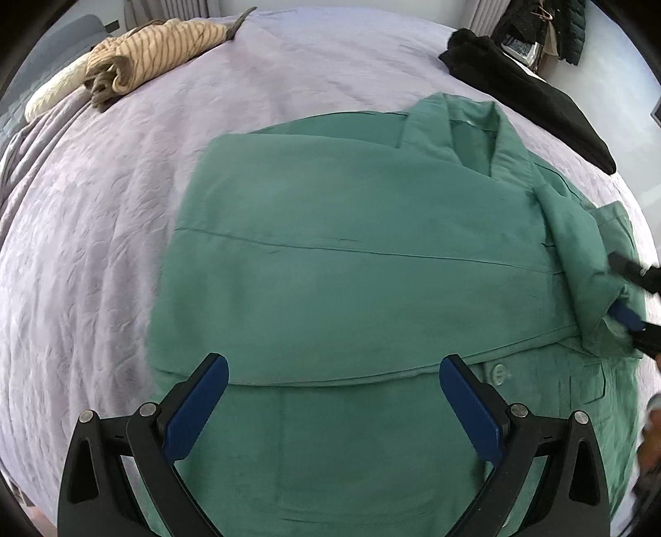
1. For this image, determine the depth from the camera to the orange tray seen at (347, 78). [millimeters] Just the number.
no orange tray visible
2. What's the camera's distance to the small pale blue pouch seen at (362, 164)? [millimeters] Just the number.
no small pale blue pouch visible
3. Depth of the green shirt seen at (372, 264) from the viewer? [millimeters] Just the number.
185
